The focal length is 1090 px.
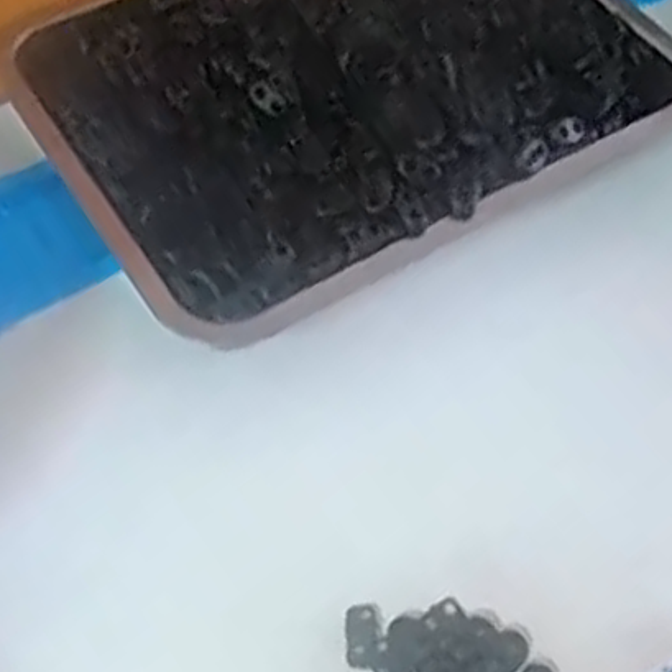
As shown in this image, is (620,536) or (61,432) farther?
(620,536)

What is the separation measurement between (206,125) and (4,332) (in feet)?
0.463

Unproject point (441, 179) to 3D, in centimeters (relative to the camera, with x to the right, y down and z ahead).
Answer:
(4.9, -7.3, 50.9)

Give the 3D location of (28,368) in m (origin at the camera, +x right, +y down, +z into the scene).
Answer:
(-0.150, 0.016, 0.531)

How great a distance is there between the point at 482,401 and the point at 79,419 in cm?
21.9

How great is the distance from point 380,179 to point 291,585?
0.213 m

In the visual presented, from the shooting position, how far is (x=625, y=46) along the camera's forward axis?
1.883 feet

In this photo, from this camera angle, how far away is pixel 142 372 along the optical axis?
1.834ft

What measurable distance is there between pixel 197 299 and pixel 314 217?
6.5cm

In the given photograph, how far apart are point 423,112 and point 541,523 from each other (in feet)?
0.781

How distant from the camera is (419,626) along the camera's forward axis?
0.435 meters

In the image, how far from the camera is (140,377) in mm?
558

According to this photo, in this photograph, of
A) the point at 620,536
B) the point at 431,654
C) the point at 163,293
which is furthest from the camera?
the point at 620,536

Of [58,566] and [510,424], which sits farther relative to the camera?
[510,424]

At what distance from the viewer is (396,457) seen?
599mm

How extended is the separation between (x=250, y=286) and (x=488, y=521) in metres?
0.206

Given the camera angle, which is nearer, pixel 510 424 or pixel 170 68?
pixel 170 68

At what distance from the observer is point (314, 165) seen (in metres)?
0.519

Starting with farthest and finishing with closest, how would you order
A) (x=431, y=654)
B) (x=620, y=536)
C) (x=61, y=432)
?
(x=620, y=536) → (x=61, y=432) → (x=431, y=654)

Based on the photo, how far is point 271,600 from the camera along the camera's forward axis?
1.825 ft

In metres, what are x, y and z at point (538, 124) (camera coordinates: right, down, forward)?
(0.099, -0.103, 0.534)

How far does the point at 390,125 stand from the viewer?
0.518 meters

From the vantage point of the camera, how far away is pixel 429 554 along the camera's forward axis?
59.6 cm
